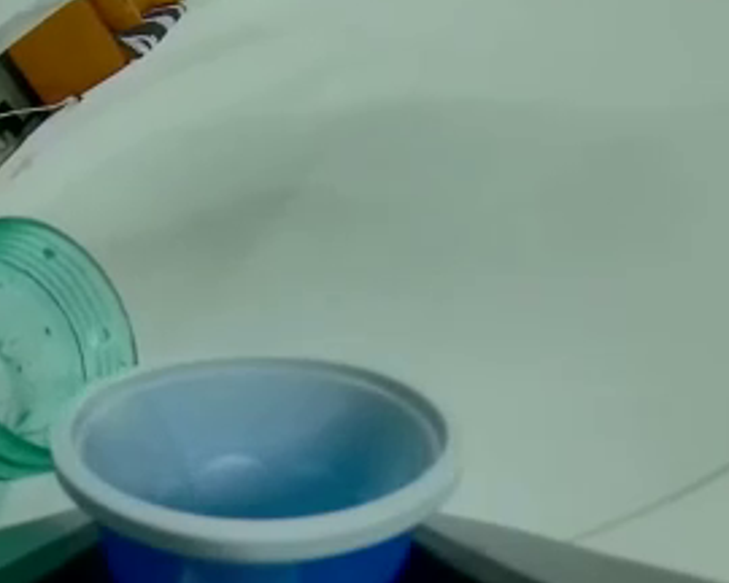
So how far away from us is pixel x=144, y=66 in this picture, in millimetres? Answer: around 1117 mm
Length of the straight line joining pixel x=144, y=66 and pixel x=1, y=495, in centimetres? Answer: around 139.6 cm
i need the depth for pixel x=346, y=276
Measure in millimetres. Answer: around 232 mm
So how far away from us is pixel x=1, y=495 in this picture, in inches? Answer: around 6.5 in
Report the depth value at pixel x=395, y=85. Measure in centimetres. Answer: around 40.0 cm
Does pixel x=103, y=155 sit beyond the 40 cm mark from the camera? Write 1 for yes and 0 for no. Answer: 1
